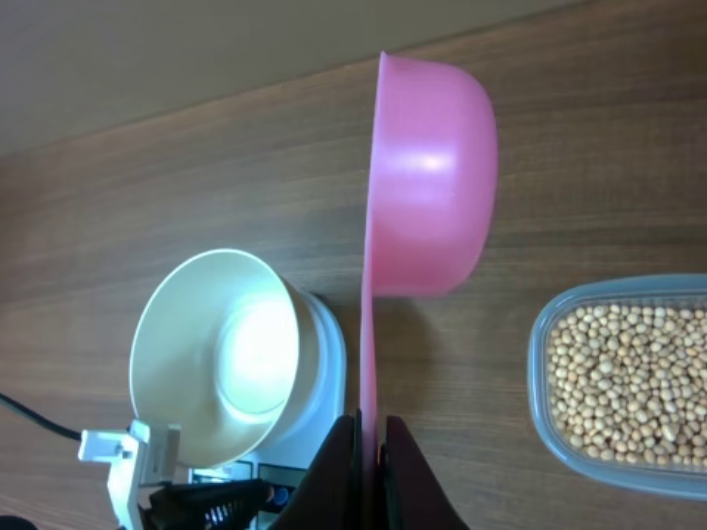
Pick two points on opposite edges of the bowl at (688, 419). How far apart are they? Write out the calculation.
Physical size ≈ 12.2 cm
Opposite edges: (688, 275), (688, 498)
Apparent size = 498 − 275 = 223 px
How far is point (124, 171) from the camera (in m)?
0.651
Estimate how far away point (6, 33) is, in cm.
52.4
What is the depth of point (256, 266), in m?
0.389
